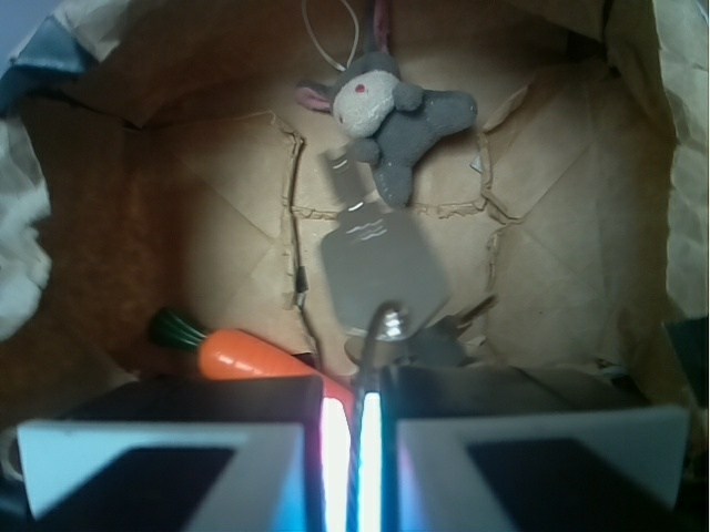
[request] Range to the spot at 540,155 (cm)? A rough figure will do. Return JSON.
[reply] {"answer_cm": 17}
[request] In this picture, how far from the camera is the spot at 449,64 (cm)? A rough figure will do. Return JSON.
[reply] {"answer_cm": 17}
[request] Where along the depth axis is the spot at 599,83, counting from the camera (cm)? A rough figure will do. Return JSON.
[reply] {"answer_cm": 15}
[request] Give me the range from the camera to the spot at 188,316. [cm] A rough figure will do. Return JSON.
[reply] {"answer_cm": 22}
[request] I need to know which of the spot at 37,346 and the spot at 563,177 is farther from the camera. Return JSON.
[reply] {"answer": "spot at 563,177"}
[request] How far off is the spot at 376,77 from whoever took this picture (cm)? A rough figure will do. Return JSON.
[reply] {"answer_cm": 15}
